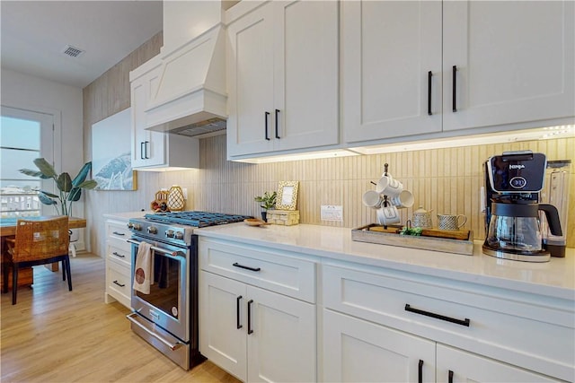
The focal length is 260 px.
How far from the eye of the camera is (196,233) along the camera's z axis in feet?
5.48

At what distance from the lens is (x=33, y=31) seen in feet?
9.96

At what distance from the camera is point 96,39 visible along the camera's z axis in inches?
127

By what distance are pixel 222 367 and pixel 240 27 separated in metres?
2.15

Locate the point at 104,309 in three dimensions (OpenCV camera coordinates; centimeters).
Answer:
(-180, 116, 256)

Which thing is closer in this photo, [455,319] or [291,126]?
[455,319]

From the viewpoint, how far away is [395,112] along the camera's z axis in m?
1.18

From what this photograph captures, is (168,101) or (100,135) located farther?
(100,135)

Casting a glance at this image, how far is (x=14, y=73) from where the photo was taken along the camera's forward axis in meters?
4.07

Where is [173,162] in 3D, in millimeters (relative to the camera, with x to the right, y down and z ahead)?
(-1050, -266, 2406)

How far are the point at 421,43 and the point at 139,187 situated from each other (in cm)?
347

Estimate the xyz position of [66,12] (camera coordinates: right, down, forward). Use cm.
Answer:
(-230, -187, 271)

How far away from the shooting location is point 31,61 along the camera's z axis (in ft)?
12.3

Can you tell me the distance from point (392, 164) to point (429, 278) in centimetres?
79

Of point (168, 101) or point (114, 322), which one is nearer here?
point (168, 101)

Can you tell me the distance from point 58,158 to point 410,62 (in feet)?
18.7

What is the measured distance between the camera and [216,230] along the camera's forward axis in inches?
63.4

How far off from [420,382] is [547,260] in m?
0.63

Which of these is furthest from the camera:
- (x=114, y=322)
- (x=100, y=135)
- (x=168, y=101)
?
(x=100, y=135)

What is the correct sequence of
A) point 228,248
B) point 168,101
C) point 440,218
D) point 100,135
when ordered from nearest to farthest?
point 440,218 < point 228,248 < point 168,101 < point 100,135

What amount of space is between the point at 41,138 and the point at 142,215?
3.43 meters

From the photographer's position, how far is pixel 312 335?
1.18m

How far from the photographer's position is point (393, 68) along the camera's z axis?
1179 millimetres
